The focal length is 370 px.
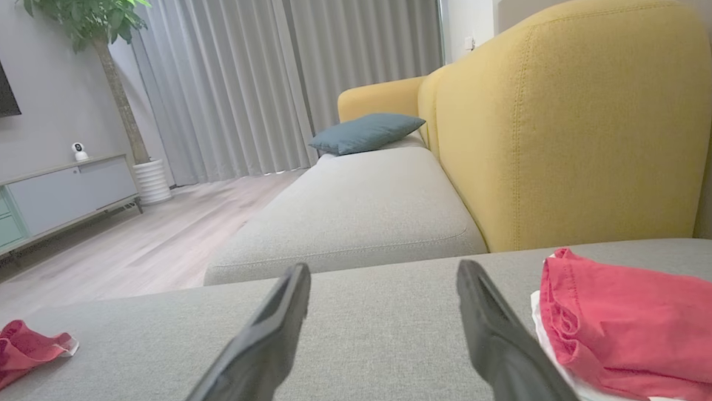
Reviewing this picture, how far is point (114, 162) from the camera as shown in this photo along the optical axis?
2.932 m

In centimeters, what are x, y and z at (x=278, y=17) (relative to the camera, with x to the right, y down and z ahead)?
(-71.9, -170.3, 367.3)

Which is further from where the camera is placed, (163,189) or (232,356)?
(163,189)

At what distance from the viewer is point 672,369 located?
0.193m

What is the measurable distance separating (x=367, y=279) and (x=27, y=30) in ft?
11.709

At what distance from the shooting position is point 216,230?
7.313 ft

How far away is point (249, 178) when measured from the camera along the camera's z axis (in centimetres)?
392.9

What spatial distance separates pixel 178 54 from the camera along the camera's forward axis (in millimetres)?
3831

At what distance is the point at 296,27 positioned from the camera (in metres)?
3.710

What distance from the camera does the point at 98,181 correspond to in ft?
9.010

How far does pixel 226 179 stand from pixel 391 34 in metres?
2.268

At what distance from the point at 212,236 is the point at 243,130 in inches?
83.40

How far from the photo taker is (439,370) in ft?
0.856

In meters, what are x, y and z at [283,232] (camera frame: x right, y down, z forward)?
(-0.147, 0.066, 0.752)

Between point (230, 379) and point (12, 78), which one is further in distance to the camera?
point (12, 78)

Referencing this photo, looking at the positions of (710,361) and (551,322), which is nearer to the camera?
(710,361)

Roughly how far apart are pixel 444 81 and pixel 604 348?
1243 mm

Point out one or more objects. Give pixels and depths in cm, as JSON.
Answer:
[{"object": "green plant", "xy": [89, 1], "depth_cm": 305.4}]
